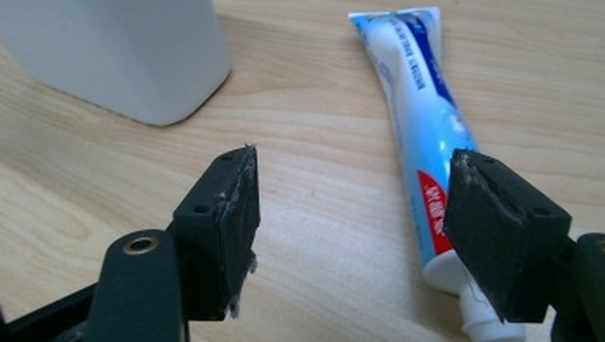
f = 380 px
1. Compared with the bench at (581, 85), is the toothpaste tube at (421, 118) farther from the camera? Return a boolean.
False
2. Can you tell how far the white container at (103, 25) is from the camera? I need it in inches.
6.6 inches from the camera.
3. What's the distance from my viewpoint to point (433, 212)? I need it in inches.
Close to 5.2 inches.
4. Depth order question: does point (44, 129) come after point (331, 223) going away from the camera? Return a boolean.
True
